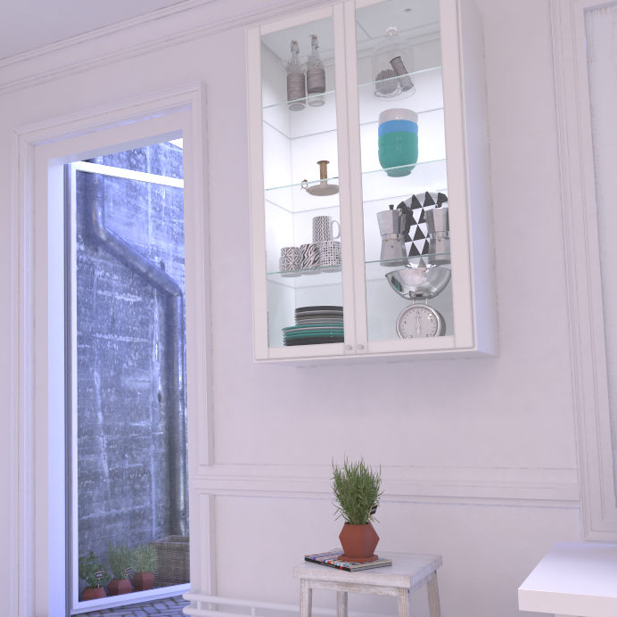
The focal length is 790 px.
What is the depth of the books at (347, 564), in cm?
268.2
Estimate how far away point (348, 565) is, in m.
2.675
